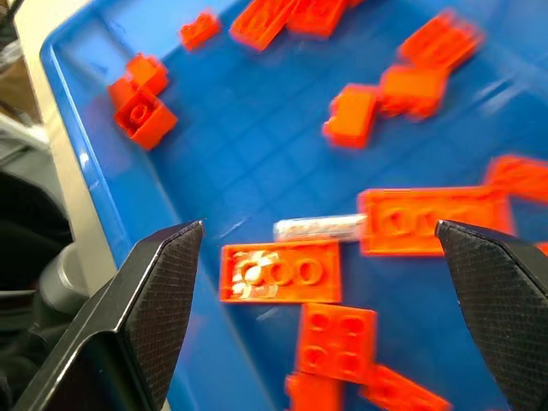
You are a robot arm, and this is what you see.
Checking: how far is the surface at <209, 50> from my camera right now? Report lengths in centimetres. Around 25.7 cm.
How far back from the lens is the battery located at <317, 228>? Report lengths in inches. I'd estimate 6.7 in.
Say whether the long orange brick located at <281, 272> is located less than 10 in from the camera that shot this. yes
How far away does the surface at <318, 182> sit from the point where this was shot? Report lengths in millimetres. Looks like 194 mm.
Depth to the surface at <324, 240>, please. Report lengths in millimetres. 168 mm from the camera.
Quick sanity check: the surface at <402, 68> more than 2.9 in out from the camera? yes
